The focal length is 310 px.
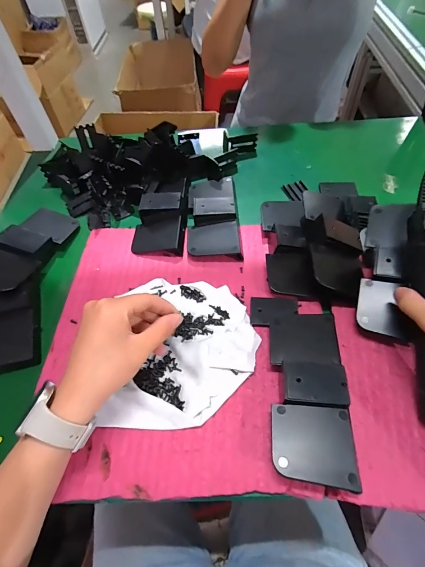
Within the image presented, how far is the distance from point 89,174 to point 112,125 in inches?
43.64

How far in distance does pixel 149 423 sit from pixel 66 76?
2.342 metres

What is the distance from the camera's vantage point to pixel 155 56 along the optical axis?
1773 millimetres

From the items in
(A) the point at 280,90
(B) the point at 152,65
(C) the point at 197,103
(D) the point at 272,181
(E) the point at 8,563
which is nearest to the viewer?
(E) the point at 8,563

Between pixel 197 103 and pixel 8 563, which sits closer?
pixel 8 563

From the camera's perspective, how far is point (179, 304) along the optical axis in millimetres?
384

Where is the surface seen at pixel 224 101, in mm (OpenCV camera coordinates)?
(58, -891, 1541)

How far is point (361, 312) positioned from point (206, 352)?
6.92 inches

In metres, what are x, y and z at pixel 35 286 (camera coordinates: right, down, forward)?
(-0.230, 0.003, 0.407)

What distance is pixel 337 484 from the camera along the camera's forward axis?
25.5cm

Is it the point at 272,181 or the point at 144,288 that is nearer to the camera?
the point at 144,288

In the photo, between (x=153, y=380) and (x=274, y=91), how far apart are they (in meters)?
0.722

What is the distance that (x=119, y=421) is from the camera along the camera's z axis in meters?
0.313

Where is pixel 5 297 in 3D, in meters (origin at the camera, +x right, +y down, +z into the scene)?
(-0.255, 0.018, 0.386)

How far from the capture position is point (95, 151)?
0.520 m

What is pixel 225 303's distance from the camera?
1.253ft

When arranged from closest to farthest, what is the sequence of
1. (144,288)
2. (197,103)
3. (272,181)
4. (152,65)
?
(144,288)
(272,181)
(197,103)
(152,65)

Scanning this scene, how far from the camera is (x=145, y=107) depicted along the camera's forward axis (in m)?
1.489

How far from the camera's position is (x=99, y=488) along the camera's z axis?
287 millimetres

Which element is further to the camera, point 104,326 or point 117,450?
point 117,450

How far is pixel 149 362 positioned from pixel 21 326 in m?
0.165

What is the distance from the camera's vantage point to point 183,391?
1.061 feet

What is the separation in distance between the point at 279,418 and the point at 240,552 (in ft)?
0.996
